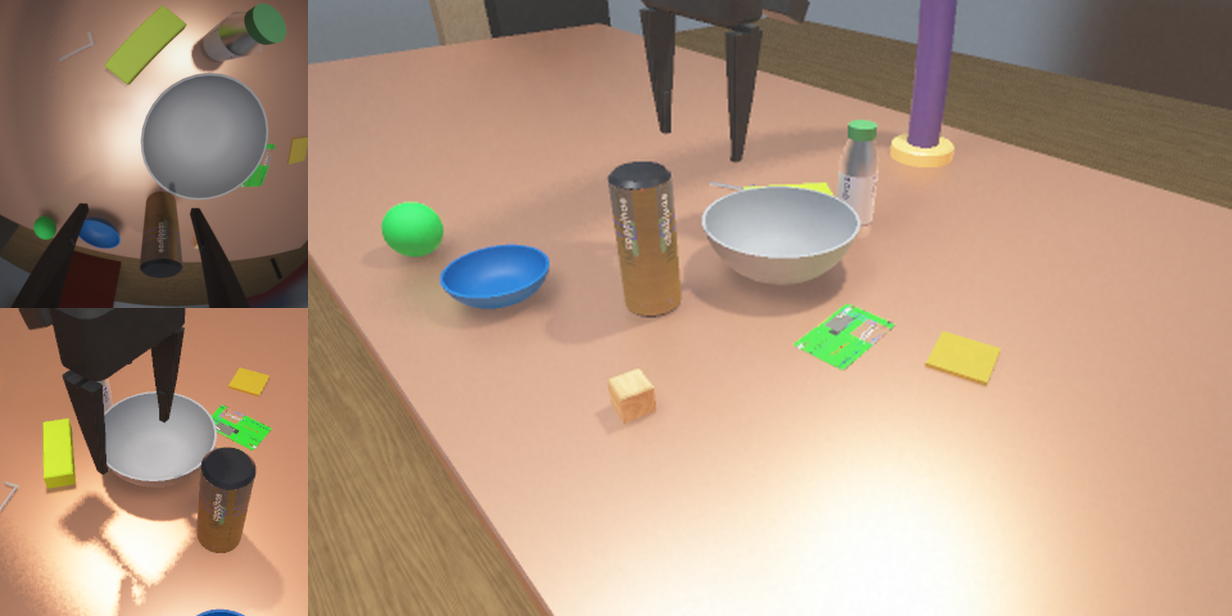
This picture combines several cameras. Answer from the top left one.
[request] Can you measure the hex key near (80,49) to the bottle near (244,34)?
[reply] 7.7 inches.
[request] What is the Euclidean distance between the tile near (298,149) and the card near (261,169)?
[reply] 3.6 inches.
[request] Tell me the distance from the camera to the hex key near (80,49).
[reply] 7.0 inches.
[request] Depth of the can near (161,237) from the viewer?
[reply] 7.3 inches.
[request] Give me the range from the camera to the bowl near (204,136).
[reply] 9.0 inches.
[request] What's the range from the camera to the block near (145,44)?
[reply] 6.3 inches.
